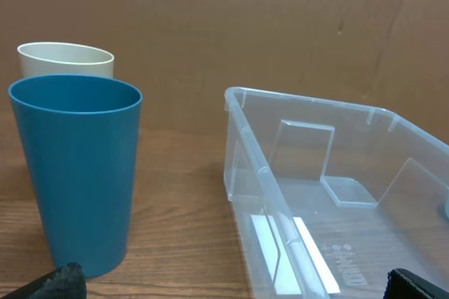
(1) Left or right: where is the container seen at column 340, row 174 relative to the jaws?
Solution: Right.
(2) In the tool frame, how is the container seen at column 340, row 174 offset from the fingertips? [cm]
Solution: 16.9 cm to the right, 15.6 cm down and 38.1 cm forward.
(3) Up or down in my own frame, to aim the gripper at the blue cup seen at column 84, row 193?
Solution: Down.
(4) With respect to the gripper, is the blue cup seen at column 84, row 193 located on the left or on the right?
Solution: Left.
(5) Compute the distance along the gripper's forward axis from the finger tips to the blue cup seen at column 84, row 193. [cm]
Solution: 12.7 cm.
